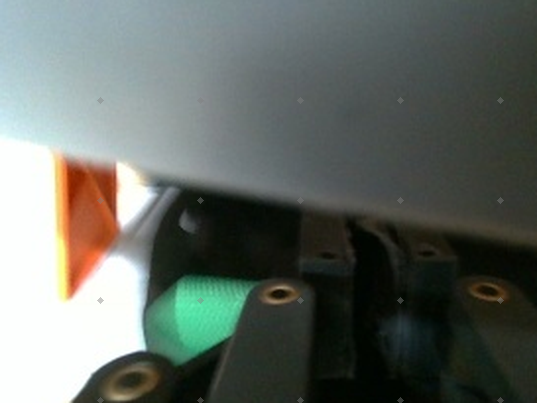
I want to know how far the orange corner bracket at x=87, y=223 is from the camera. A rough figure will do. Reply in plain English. About 0.20 m.
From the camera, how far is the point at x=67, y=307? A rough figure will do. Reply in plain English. Maybe 0.20 m.
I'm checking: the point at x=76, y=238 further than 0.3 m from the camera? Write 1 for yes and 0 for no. 0
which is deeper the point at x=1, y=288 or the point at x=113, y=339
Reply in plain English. The point at x=1, y=288 is farther.
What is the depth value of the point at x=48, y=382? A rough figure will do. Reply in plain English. About 0.18 m from the camera.
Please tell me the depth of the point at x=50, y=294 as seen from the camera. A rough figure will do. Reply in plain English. It's 0.20 m away.
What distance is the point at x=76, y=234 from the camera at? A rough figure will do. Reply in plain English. The camera is 0.20 m from the point at x=76, y=234.
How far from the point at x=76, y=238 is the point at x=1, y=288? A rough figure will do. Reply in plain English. They're about 0.06 m apart.
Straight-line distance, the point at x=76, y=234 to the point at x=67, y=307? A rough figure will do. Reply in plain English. I'd say 0.03 m.
